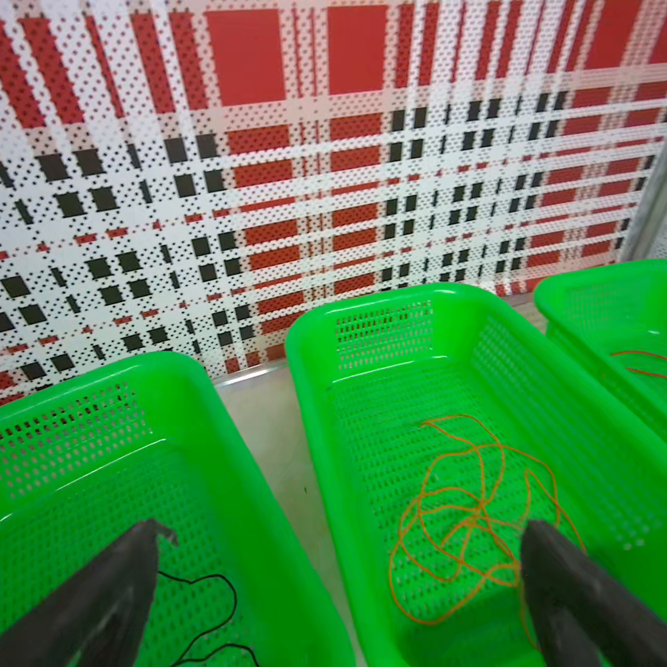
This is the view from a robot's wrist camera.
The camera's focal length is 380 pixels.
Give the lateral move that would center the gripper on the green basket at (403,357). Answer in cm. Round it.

Right by 9 centimetres

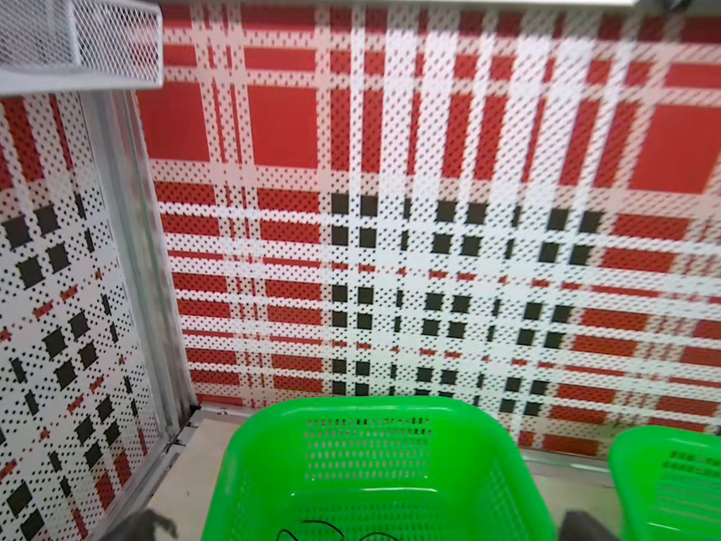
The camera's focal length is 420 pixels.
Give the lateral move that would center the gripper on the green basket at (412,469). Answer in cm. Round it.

Right by 6 centimetres

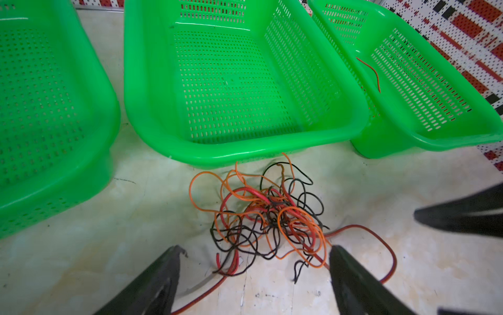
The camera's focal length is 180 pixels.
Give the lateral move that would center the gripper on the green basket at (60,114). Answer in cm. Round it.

Left by 24 centimetres

